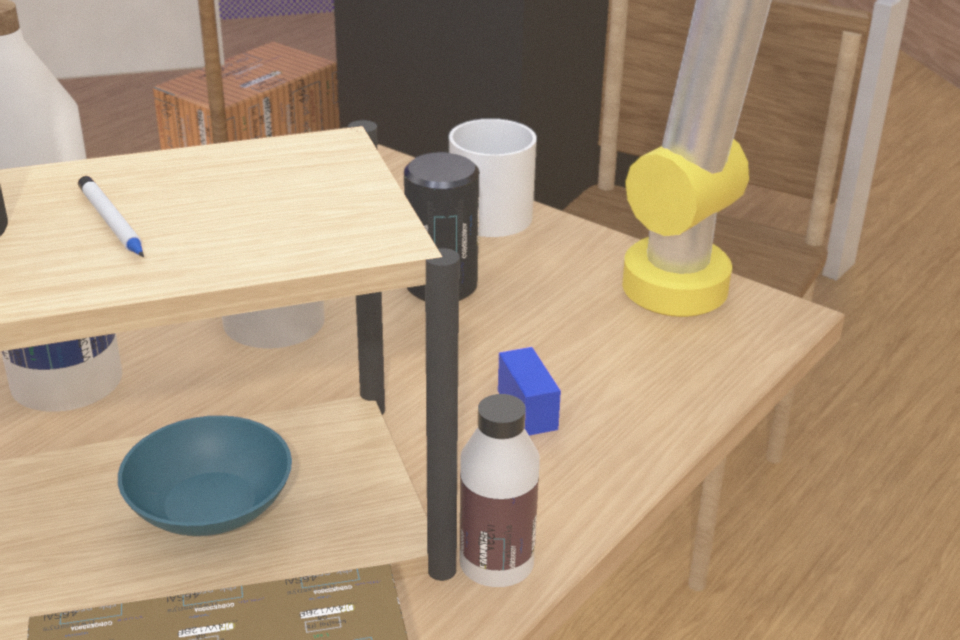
(1) At what distance from the camera does the block at [530, 388] appear?
Solution: Around 952 millimeters.
(2) Which lies at a shorter distance from the camera: the mug at [500, 172] or the bowl at [205, 474]?
Solution: The bowl.
(3) distance camera the can at [447, 210]
Solution: Around 1070 millimeters.
